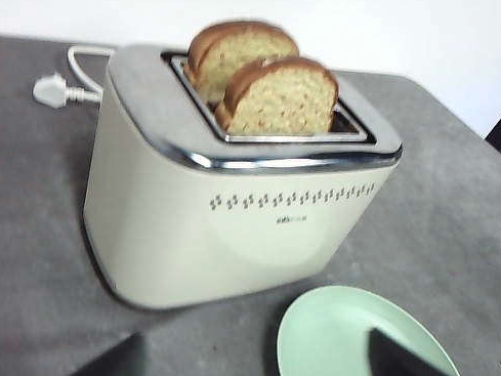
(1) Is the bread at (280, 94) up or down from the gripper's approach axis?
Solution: Up.
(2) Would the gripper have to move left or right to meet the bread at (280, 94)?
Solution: Right.
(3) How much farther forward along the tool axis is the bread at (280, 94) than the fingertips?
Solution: 26.1 centimeters.
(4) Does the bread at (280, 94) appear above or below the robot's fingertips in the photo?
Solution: Above.
